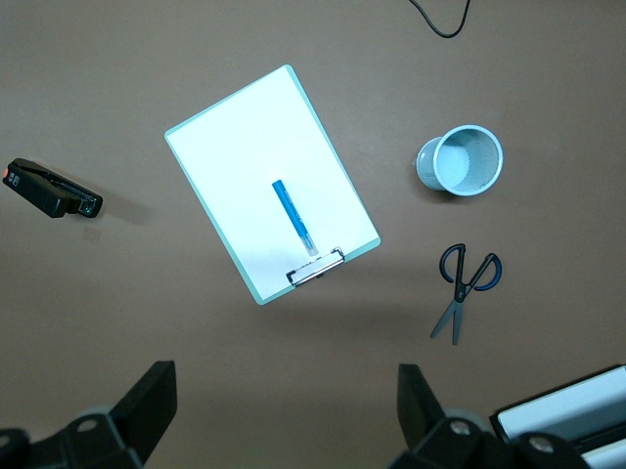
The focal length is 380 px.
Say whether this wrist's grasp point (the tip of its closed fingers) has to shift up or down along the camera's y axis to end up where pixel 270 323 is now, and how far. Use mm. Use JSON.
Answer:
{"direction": "down", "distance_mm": 82}

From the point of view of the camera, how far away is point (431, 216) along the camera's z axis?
0.59 m

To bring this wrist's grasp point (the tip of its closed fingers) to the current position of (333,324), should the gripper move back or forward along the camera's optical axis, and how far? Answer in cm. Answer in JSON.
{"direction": "forward", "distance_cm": 44.6}

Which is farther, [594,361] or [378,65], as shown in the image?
[594,361]

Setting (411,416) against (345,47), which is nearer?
(411,416)

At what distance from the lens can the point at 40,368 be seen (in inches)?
24.78

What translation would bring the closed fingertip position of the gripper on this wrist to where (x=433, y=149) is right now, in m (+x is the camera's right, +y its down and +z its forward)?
(0.166, -0.173, 0.332)

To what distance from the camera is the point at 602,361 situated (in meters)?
0.61

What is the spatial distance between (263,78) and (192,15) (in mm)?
142

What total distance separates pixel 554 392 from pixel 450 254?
285 millimetres

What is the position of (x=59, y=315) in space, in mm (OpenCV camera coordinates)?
(-422, 130, 618)

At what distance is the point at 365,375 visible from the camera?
0.62 meters

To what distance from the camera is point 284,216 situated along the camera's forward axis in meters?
0.59

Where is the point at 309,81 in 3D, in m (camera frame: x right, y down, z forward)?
(-0.009, -0.234, 0.569)

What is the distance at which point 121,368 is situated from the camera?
0.63 metres

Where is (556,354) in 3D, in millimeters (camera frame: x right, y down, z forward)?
(389, 191, 606)

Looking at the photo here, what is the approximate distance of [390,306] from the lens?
604 millimetres

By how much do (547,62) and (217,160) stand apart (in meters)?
0.52

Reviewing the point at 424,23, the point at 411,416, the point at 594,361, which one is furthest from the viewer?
the point at 594,361

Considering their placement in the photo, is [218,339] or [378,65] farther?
[218,339]

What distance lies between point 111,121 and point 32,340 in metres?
0.39

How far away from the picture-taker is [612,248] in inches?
23.07

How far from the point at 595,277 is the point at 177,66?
72.6 cm

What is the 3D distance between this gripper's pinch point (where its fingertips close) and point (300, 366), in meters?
0.48

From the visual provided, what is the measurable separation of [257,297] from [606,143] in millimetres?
586

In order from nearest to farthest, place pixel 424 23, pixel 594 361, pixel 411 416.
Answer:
pixel 411 416, pixel 424 23, pixel 594 361

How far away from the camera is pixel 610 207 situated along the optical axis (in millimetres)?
579
